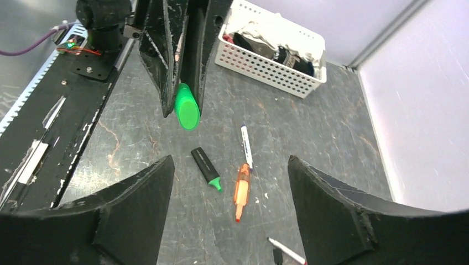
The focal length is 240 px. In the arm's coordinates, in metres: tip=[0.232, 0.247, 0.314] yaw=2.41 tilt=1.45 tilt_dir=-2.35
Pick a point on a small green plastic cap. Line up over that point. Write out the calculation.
Small green plastic cap: at (186, 107)
Going straight down, the gripper lands at: (166, 233)
Error right in the image: about -0.030 m (measured in the arm's xy plane; from this camera angle, the point appears right of the landing spot)
Error up in the image: about 0.039 m
Image right, in the arm's axes = (cos(yaw), sin(yaw)) = (cos(2.41), sin(2.41)) = (-0.744, 0.668)
Image up, in the arm's axes = (-sin(yaw), cos(yaw)) = (-0.668, -0.744)
Move = error right * image right + error up * image up = -0.030 * (-0.744, 0.668) + 0.039 * (-0.668, -0.744) = (-0.004, -0.049) m
New position = tip + move = (0.232, 0.247) + (-0.004, -0.049) = (0.228, 0.198) m
Length of the move = sqrt((-0.004)^2 + (-0.049)^2) = 0.049 m
Lined up before the move (within 0.02 m)? 0.049 >= 0.02, so no
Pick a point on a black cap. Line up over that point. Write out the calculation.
Black cap: at (277, 251)
Going straight down, the gripper lands at: (166, 233)
Error right in the image: about 0.199 m
Error up in the image: about -0.021 m
Image right, in the arm's axes = (cos(yaw), sin(yaw)) = (cos(2.41), sin(2.41)) = (-0.744, 0.668)
Image up, in the arm's axes = (-sin(yaw), cos(yaw)) = (-0.668, -0.744)
Move = error right * image right + error up * image up = 0.199 * (-0.744, 0.668) + (-0.021) * (-0.668, -0.744) = (-0.134, 0.149) m
New position = tip + move = (0.232, 0.247) + (-0.134, 0.149) = (0.098, 0.396) m
Length of the move = sqrt((-0.134)^2 + 0.149^2) = 0.200 m
Lined up before the move (within 0.02 m)? 0.200 >= 0.02, so no
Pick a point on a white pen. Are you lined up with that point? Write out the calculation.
White pen: at (243, 126)
Going straight down, the gripper lands at: (166, 233)
Error right in the image: about 0.138 m
Error up in the image: about 0.234 m
Image right, in the arm's axes = (cos(yaw), sin(yaw)) = (cos(2.41), sin(2.41)) = (-0.744, 0.668)
Image up, in the arm's axes = (-sin(yaw), cos(yaw)) = (-0.668, -0.744)
Move = error right * image right + error up * image up = 0.138 * (-0.744, 0.668) + 0.234 * (-0.668, -0.744) = (-0.259, -0.082) m
New position = tip + move = (0.232, 0.247) + (-0.259, -0.082) = (-0.027, 0.165) m
Length of the move = sqrt((-0.259)^2 + (-0.082)^2) = 0.272 m
Lined up (within 0.02 m)? 0.272 >= 0.02, so no
